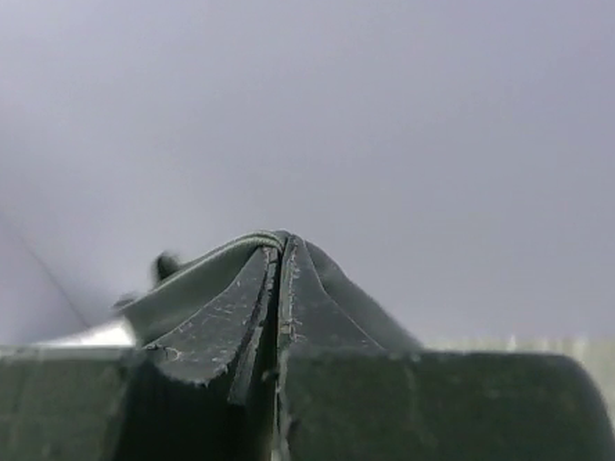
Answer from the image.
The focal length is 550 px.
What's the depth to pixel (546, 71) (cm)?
56.8 cm
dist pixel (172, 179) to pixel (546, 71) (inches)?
20.8 in
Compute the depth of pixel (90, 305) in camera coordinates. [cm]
109.3 cm
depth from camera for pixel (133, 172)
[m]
0.826 m
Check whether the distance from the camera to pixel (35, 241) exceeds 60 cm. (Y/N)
Y
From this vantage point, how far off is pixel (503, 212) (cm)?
69.8 cm
